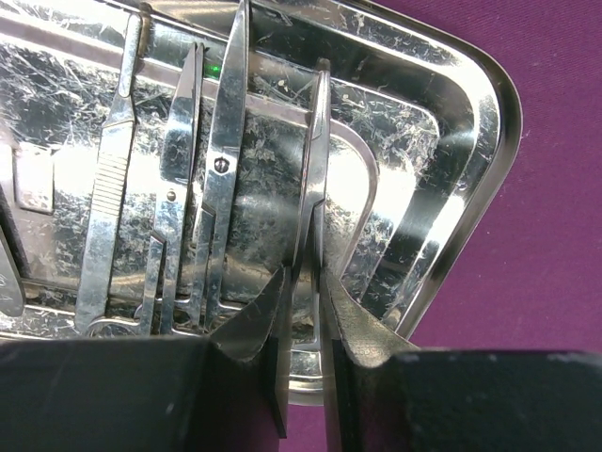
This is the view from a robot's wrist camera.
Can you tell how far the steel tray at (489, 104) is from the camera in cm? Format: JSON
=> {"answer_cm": 12.3}
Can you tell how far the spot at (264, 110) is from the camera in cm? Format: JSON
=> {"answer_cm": 12.0}
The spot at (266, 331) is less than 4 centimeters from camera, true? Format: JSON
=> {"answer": false}
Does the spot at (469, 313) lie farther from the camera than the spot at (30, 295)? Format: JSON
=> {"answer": true}
